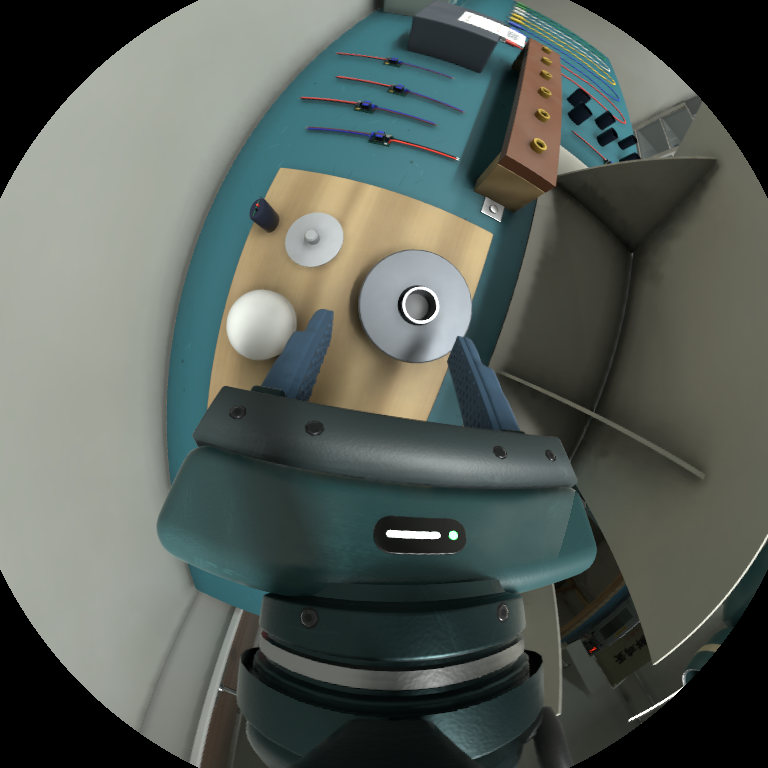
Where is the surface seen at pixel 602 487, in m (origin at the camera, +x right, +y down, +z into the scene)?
(0.215, 0.102, 0.174)

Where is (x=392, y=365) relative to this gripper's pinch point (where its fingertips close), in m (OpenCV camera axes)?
(0.002, 0.012, 0.077)

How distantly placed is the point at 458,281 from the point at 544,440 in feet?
0.487

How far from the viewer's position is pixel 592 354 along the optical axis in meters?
0.246

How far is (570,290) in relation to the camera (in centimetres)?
22.6

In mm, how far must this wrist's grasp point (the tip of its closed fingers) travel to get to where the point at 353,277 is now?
91

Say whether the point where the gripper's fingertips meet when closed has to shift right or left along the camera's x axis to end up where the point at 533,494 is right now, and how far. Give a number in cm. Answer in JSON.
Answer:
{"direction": "right", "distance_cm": 3.3}

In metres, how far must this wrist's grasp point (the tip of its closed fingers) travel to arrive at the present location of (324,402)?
0.111

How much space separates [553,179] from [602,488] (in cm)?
28.6

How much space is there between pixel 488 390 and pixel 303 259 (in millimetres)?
183

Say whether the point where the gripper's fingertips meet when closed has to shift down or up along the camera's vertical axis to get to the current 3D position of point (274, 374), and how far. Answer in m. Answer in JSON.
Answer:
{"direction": "down", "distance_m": 0.025}

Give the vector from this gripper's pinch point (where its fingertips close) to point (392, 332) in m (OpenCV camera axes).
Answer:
(0.001, -0.011, 0.040)

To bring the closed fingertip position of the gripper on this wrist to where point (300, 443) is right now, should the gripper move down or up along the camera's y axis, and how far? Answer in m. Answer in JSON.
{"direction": "down", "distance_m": 0.042}

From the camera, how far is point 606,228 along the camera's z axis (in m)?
0.206

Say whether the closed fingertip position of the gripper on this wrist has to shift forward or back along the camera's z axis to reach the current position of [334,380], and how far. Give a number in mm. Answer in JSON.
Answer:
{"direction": "forward", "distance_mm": 77}

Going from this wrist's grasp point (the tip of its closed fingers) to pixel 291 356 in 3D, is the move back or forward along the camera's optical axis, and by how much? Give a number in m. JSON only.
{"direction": "back", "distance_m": 0.050}

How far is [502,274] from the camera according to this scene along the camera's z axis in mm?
223

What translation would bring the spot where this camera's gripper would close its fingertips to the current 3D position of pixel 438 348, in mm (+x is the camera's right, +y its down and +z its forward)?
(36, 0, 45)

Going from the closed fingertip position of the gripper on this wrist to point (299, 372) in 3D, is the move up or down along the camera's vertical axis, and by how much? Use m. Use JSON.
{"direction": "down", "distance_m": 0.024}

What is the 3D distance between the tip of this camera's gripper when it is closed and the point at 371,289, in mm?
55
